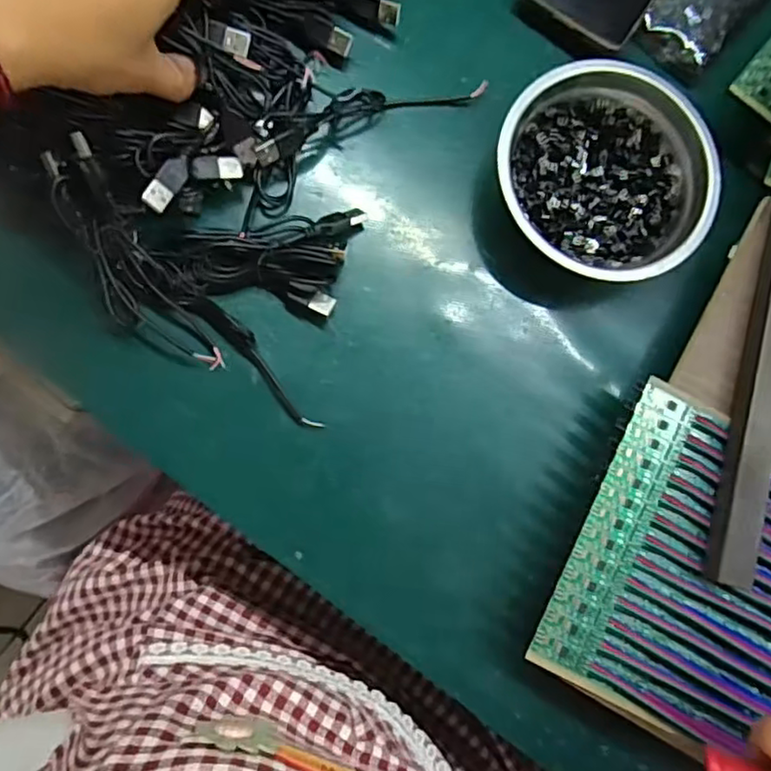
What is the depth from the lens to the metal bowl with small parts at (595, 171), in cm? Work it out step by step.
Edges: (496, 171), (721, 171)
Real size across the line of sight ≈ 13.3 cm
Size in pixels = 721 - 496 = 225 px
Focal length ≈ 640 px
Depth = focal length * real size / size in pixels = 640 * 13.3 / 225 = 37.8 cm
